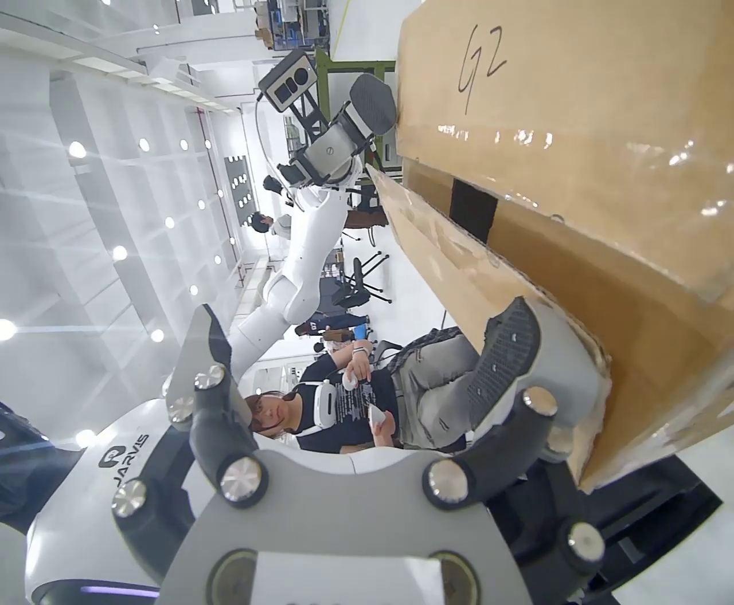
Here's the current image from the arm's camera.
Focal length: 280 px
The camera's distance to pixel 354,109 comes out to 291 millimetres.
Between pixel 135,419 and pixel 343,163, the lens is nearest to pixel 343,163.
Along the camera's viewing axis, pixel 490,162 is 148 millimetres out.
The distance between the lens and pixel 273,19 is 4609 millimetres.
The z-distance from the camera to pixel 149,327 is 4673 millimetres.
Taking depth into account, pixel 590,294 and pixel 149,327 are 5917 millimetres apart.
The camera's distance to pixel 590,294 comes out to 105 millimetres.
